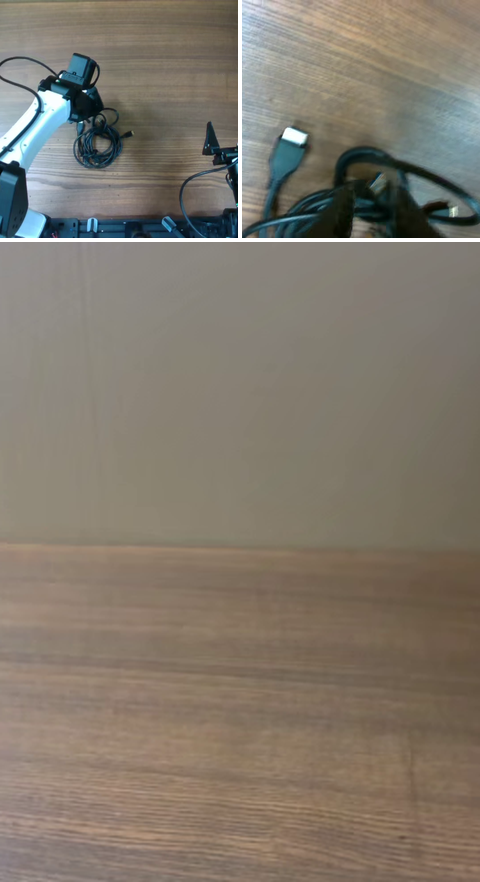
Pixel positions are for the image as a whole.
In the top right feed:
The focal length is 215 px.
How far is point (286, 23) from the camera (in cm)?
13.6
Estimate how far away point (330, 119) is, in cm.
16.1
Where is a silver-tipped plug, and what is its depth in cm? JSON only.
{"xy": [293, 139], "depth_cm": 15.4}
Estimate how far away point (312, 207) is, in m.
0.165
